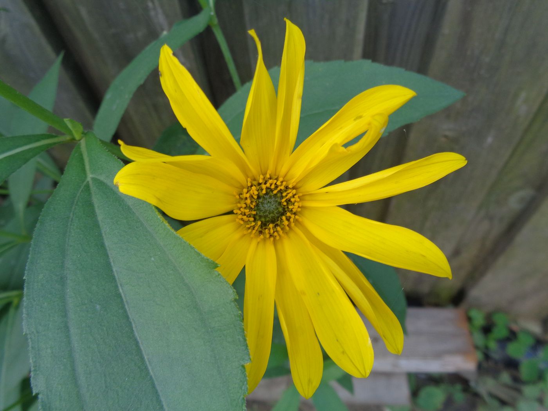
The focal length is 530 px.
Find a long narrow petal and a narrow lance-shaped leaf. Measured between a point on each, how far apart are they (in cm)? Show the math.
Long narrow petal: at (388, 181), depth ~ 11.9 cm
Narrow lance-shaped leaf: at (347, 87), depth ~ 13.8 cm
Difference across the image ~ 2.6 cm
Depth difference = 13.8 - 11.9 = 1.9 cm
Total distance = sqrt(difference across the image**2 + depth difference**2) = sqrt(2.6**2 + 1.9**2) = 3.2 cm
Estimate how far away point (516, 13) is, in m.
0.148
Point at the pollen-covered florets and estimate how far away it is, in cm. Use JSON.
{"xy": [267, 206], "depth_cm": 14.1}
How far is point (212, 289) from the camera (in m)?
0.104
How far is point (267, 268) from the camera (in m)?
0.134
